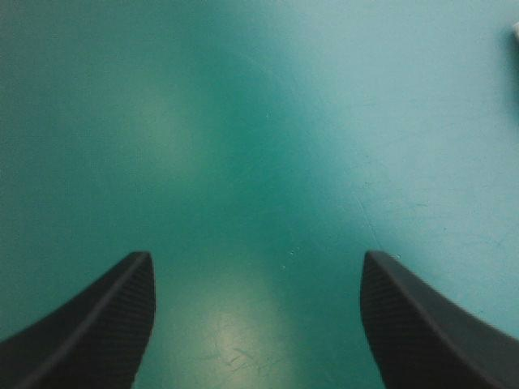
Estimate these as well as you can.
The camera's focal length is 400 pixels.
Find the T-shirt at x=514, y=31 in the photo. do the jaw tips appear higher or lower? lower
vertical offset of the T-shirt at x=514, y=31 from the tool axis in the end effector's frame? up: 6.5 cm
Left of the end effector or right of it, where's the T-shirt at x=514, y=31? right
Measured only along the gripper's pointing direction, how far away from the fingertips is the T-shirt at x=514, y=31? 23.9 cm
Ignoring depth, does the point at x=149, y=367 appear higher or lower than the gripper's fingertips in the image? lower
